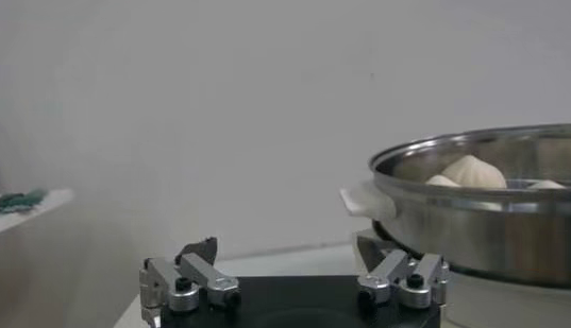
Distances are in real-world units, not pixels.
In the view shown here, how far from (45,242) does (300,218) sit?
1.828 ft

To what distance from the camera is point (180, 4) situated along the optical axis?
63.5cm

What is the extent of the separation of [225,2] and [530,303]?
616mm

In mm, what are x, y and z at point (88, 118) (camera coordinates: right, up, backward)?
(-394, 91, -679)

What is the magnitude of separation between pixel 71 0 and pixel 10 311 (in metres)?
0.699

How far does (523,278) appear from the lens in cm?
25.8

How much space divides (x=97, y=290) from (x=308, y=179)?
20.89 inches

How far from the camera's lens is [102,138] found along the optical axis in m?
0.687

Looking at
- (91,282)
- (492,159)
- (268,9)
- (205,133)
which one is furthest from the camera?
(91,282)

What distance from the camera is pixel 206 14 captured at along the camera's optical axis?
638mm

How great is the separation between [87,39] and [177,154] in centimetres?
27.7

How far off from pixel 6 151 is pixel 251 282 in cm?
75.8

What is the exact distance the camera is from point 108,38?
0.648 m

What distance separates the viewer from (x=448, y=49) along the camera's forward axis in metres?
0.645

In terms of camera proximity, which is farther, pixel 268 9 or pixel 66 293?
pixel 66 293

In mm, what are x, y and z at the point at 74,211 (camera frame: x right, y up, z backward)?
(-447, -101, -718)

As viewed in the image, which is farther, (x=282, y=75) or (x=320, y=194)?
(x=320, y=194)

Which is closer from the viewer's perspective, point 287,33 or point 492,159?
point 492,159

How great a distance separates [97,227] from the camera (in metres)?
0.725

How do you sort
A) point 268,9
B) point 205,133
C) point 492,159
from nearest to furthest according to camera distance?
point 492,159 → point 268,9 → point 205,133

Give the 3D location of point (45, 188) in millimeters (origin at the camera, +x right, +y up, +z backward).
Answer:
(-506, -51, -708)

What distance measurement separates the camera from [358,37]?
2.107 feet

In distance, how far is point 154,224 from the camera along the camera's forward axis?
2.371 ft
